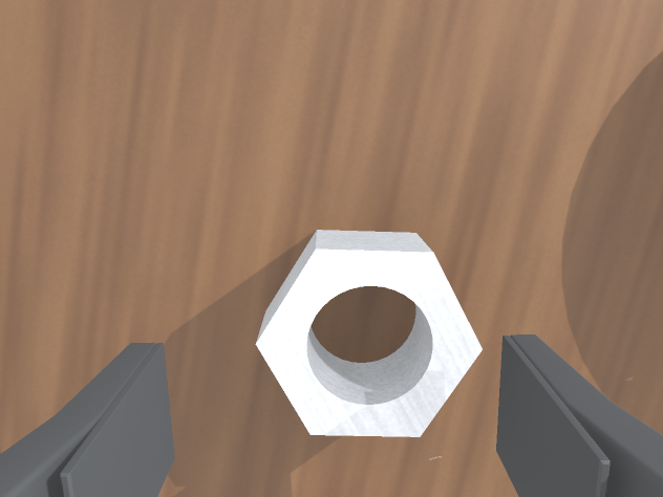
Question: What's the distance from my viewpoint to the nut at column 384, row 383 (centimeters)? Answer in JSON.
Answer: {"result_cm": 12.0}

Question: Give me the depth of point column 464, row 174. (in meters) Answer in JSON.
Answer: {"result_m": 0.123}

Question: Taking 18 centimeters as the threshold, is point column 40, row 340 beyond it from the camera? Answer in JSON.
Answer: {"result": false}

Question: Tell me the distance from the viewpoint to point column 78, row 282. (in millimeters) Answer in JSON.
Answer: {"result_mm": 127}

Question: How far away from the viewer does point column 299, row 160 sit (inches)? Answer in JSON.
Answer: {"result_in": 4.8}

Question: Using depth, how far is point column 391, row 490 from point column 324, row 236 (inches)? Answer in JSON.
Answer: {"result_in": 2.7}

